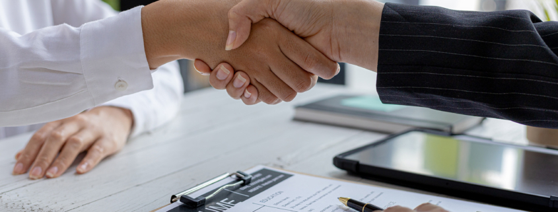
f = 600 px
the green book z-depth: 77.9 cm
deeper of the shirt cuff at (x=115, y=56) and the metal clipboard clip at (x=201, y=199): the shirt cuff
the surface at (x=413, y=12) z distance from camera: 55.2 cm
